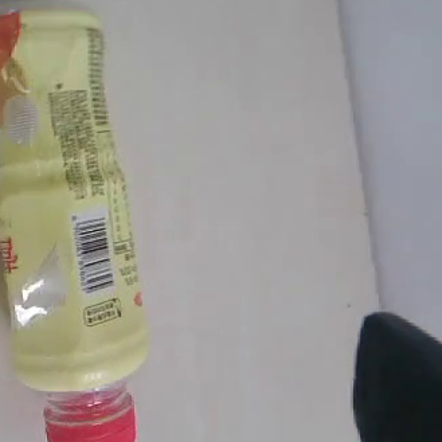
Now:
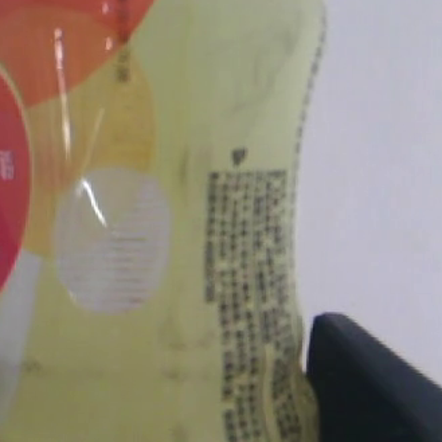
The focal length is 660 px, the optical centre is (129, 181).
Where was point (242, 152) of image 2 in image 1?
[60, 84]
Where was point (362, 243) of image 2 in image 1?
[204, 138]
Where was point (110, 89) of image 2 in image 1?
[10, 70]
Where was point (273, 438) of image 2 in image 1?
[85, 180]
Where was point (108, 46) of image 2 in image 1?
[7, 56]
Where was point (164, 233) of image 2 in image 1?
[35, 114]
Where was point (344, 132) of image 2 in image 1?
[181, 78]
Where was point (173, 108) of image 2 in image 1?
[31, 73]
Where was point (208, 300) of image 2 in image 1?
[55, 135]
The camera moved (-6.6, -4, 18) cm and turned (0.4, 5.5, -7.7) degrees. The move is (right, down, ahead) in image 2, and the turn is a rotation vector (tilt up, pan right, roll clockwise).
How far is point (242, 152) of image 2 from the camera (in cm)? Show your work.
Same point in image 1: (60, 84)
Lens distortion: small
With the camera's turn undone = (60, 84) rotated by (-0.4, -5.5, 7.7) degrees = (9, 75)
Shift in x = 9 - 242 = -233 px
Pixels from centre = 9 - 129 = -120 px
Depth = (focal length * move right - pixels from centre * move ahead) / shift = (660 * (-6.6) - (-120) * 18) / (-233) = (-4356 - (-2160)) / (-233) = -2196 / (-233) = 9.4 cm
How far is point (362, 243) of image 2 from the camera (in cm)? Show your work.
Same point in image 1: (204, 138)
Lens distortion: small
With the camera's turn undone = (204, 138) rotated by (-0.4, -5.5, 7.7) degrees = (145, 149)
Shift in x = 145 - 362 = -217 px
Pixels from centre = 145 - 129 = 16 px
Depth = (focal length * move right - pixels from centre * move ahead) / shift = (660 * (-6.6) - 16 * 18) / (-217) = (-4356 - 288) / (-217) = -4644 / (-217) = 21.4 cm
